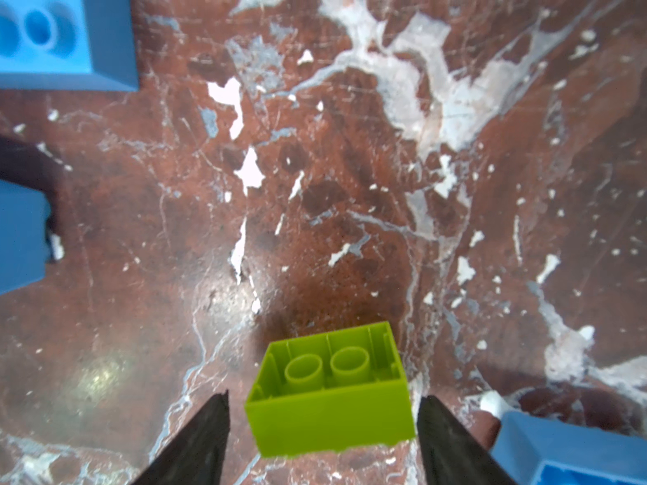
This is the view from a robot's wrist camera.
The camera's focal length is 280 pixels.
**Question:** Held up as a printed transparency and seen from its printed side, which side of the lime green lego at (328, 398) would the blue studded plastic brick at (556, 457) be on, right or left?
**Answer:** right

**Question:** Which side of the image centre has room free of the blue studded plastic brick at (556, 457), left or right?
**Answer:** left

